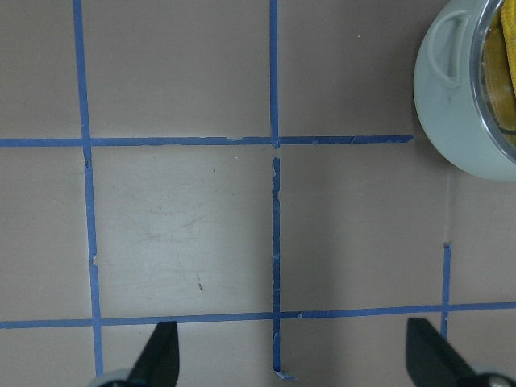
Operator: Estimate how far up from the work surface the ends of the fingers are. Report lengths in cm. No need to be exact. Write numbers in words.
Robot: Thirty-three centimetres.
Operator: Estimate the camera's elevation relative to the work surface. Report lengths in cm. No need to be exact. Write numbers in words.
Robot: Forty-nine centimetres.
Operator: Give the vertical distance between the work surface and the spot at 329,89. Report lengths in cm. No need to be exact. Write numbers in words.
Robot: Zero centimetres.
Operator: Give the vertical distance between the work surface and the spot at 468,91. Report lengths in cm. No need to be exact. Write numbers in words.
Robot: Twelve centimetres.
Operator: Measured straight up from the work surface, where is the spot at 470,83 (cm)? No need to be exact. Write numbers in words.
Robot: Twelve centimetres.
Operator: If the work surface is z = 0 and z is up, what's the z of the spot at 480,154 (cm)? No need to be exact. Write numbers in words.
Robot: Ten centimetres.
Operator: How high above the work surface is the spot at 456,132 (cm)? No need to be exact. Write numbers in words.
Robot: Eight centimetres.
